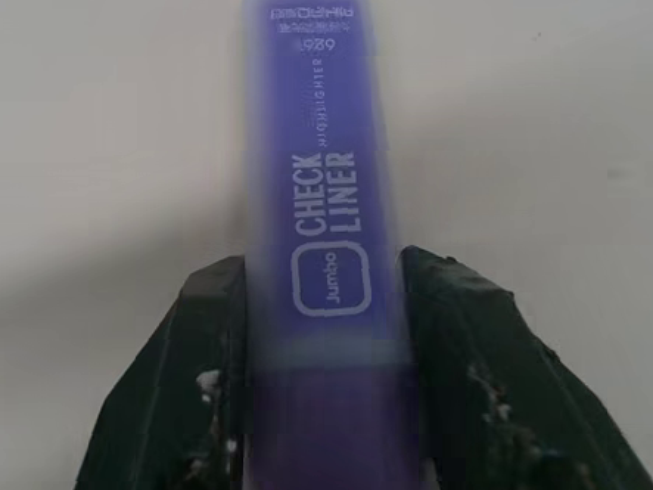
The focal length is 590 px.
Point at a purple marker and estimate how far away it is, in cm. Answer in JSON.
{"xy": [333, 421], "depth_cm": 8.0}
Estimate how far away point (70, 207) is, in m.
0.111
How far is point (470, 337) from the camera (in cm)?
6.9
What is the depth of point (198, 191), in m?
0.113
